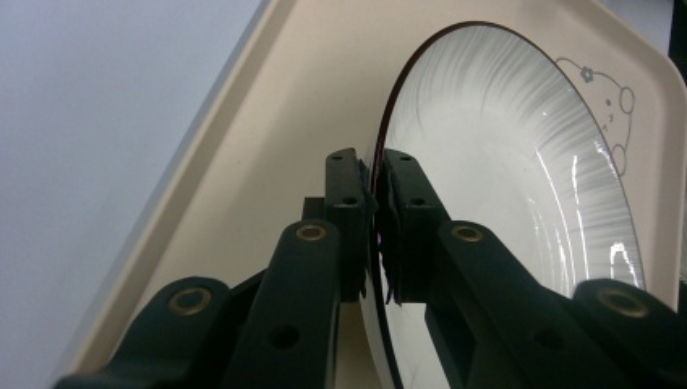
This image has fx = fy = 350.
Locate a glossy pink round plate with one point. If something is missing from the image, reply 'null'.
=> null
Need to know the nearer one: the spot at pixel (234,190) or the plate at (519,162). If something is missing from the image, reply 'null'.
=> The spot at pixel (234,190)
